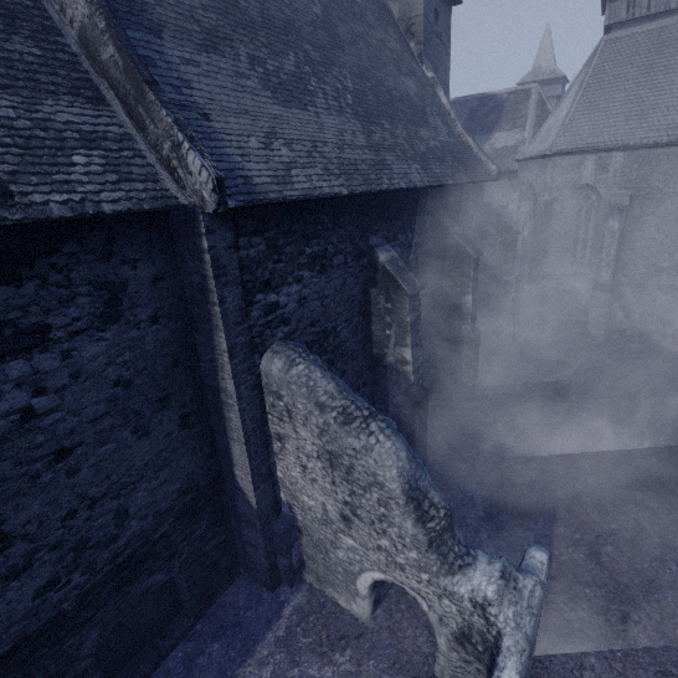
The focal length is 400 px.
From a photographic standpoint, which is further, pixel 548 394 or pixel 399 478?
pixel 548 394

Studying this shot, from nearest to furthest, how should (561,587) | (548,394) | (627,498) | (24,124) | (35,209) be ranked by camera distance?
(35,209)
(24,124)
(561,587)
(627,498)
(548,394)

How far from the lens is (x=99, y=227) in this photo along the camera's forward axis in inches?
187

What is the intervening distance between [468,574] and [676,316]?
1578cm

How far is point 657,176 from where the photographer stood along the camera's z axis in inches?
571

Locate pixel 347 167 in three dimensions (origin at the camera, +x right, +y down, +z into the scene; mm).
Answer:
(162, -3286, 7470)

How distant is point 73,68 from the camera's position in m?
4.99

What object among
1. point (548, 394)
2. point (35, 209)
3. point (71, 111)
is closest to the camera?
point (35, 209)

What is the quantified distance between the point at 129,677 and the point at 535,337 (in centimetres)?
1744

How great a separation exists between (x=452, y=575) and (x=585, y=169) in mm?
17038

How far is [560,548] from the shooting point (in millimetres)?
7916

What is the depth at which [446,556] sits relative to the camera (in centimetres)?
568

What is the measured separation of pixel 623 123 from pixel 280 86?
592 inches

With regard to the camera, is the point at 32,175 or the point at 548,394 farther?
the point at 548,394

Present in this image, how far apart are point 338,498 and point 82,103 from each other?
633cm

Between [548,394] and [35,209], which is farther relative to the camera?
[548,394]

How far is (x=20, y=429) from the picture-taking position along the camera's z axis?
442 cm

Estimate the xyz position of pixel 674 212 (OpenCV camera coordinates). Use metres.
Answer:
(12.66, -4.76, 14.50)

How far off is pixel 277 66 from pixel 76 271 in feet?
18.4

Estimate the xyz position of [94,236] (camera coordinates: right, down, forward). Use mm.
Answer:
(-2865, -1214, 4719)

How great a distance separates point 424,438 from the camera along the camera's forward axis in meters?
10.0

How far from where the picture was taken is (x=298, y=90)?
304 inches

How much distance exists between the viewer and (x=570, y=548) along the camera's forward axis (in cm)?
790
